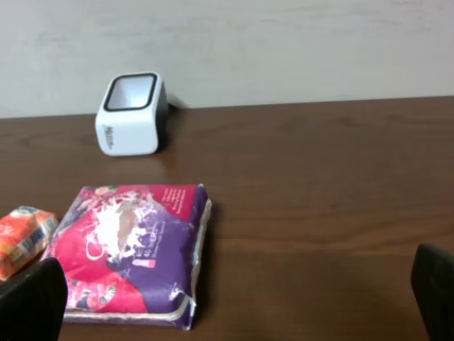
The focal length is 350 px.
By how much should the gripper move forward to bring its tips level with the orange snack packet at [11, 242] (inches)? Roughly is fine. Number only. 7
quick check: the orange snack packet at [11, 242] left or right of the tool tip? left
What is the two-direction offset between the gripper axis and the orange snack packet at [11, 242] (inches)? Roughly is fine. left: 8, down: 5
